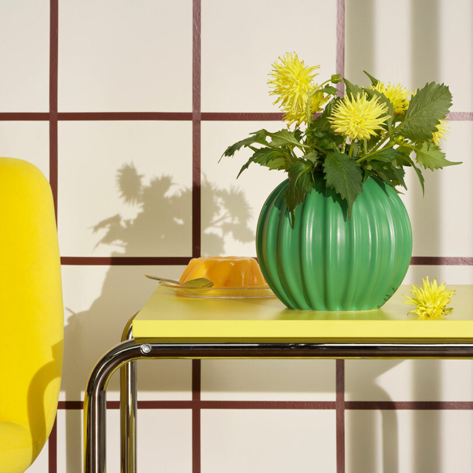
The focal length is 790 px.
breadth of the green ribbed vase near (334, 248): 0.176 m
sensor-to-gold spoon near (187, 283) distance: 1.029 m
